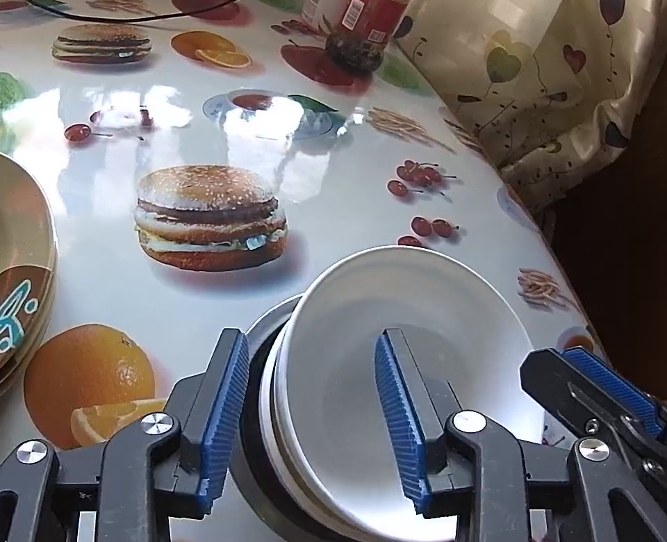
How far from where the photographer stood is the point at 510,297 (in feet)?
1.049

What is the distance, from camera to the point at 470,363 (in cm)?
15.9

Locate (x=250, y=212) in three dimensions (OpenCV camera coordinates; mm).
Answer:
(-53, -37, 265)

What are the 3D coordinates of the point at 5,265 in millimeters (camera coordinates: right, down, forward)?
(-149, 1, 153)

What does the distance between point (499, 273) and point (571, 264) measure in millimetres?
774

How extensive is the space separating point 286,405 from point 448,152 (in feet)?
1.150

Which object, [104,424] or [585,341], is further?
[585,341]

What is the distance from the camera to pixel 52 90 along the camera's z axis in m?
0.252

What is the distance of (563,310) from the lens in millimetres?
339

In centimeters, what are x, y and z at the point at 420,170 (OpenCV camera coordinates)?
(7.7, -8.8, 36.6)

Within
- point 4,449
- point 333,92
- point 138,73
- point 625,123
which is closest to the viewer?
point 4,449

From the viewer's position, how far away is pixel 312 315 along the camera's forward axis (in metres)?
0.137

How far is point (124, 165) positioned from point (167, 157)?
0.102 ft

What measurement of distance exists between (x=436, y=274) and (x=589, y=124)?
591 millimetres

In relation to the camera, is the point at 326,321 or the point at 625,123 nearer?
the point at 326,321

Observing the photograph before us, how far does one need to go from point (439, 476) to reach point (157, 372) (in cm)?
15.8

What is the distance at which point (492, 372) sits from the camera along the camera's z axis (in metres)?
0.159

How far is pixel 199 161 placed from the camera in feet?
0.892

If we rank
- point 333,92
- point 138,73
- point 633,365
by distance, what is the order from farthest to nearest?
point 633,365 > point 333,92 > point 138,73

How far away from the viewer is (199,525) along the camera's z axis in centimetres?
15.8

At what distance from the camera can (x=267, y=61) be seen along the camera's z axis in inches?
14.91

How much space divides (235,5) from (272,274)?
383 millimetres

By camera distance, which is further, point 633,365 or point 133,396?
point 633,365
